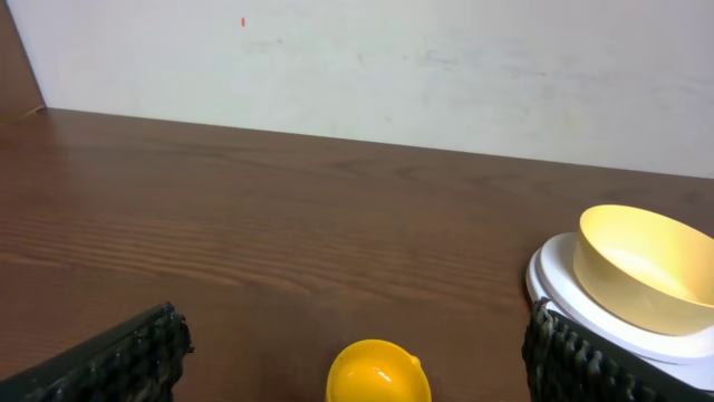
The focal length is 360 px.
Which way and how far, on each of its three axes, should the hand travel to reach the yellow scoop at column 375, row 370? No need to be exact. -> 0.01 meters to the right / 0.13 meters down / 0.09 meters forward
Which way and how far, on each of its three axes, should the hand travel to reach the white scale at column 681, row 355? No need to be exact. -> 0.23 meters to the right / 0.14 meters down / 0.11 meters forward
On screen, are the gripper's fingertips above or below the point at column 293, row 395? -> above
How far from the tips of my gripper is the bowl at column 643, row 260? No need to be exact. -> about 0.34 meters
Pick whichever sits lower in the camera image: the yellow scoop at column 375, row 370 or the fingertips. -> the yellow scoop at column 375, row 370
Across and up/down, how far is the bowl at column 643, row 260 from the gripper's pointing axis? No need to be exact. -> 0.25 meters to the right / 0.12 meters down
